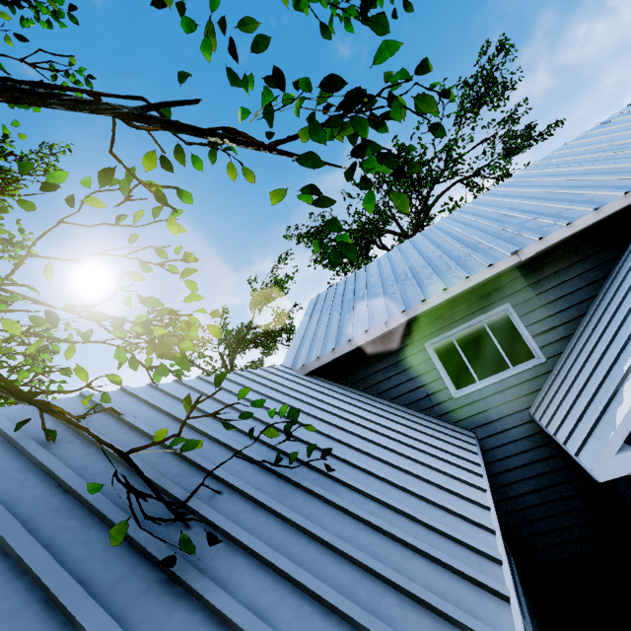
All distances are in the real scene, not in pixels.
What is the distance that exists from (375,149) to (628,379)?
438cm

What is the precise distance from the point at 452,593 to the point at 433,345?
5575mm

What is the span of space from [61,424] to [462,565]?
13.2 feet

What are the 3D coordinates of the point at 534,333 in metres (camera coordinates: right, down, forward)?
(4.64, 0.39, 6.67)

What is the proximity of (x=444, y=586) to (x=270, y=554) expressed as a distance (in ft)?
4.58

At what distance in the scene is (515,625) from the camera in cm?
228

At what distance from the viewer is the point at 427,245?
34.4 feet

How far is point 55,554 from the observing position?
1.90 meters

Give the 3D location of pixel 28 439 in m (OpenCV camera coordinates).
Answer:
(-2.54, 1.09, 2.79)

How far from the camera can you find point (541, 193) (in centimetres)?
830

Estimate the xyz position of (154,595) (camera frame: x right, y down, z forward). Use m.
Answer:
(-0.93, 1.61, 1.82)

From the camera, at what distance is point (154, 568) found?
198 centimetres

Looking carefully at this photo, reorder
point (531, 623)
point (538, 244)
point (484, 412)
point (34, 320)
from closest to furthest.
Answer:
point (34, 320) → point (531, 623) → point (538, 244) → point (484, 412)

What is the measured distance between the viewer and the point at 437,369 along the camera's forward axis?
7395 mm

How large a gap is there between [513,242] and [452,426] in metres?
4.28

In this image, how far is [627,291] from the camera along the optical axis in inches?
197

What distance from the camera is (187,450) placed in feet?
9.28

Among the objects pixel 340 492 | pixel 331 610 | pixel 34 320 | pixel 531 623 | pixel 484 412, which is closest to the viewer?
pixel 331 610

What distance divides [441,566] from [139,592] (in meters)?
2.30

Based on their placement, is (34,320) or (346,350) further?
(346,350)

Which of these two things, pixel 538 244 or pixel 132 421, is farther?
pixel 538 244

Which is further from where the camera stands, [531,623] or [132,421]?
[531,623]

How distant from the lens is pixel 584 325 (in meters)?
5.98
